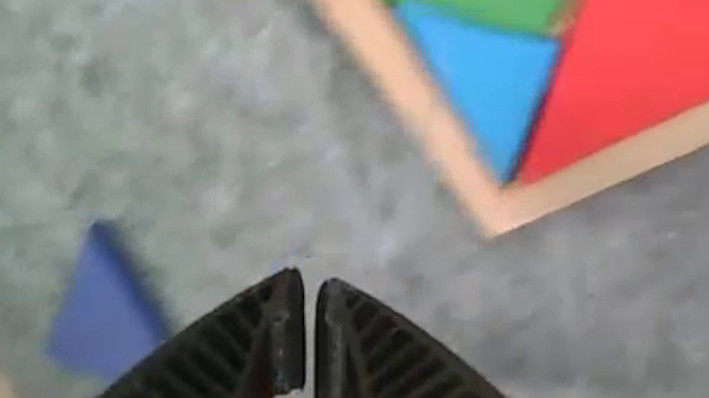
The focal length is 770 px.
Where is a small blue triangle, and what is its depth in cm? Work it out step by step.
Location: (108, 325)
Endpoints: (67, 288), (166, 326)
Size in pixels = √((166 - 67)² + (326 - 288)²) = 106 px
Actual size ≈ 2.8 cm
Depth = focal length × actual size / size in pixels = 770 × 2.8 / 106 = 20.3 cm
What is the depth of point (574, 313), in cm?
20.1
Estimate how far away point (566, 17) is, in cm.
15.4
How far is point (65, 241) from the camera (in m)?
0.20
